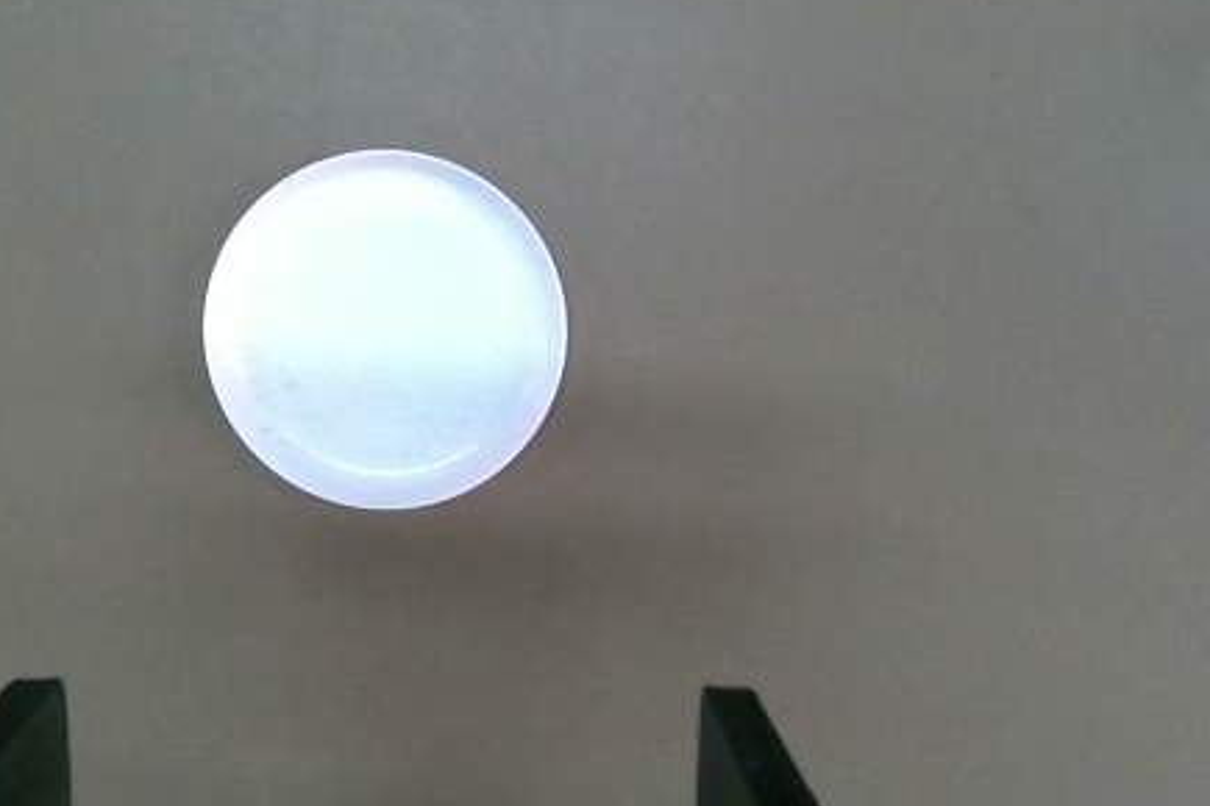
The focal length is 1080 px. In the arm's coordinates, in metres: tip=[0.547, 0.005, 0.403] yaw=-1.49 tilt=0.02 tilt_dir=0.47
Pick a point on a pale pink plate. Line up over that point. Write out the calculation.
Pale pink plate: at (388, 332)
Where the gripper would land: (442, 362)
Offset right in the image: about -0.029 m
Offset up in the image: about 0.016 m
Image right, in the arm's axes = (cos(yaw), sin(yaw)) = (cos(-1.49), sin(-1.49)) = (0.081, -0.997)
Image up, in the arm's axes = (-sin(yaw), cos(yaw)) = (0.997, 0.081)
Move = offset right * image right + offset up * image up = -0.029 * (0.081, -0.997) + 0.016 * (0.997, 0.081) = (0.014, 0.030) m
Goal = tip + move = (0.547, 0.005) + (0.014, 0.030) = (0.561, 0.035) m
Distance to move = sqrt(0.014^2 + 0.030^2) = 0.033 m
Lined up before moving (within 0.02 m)? 0.033 >= 0.02, so no
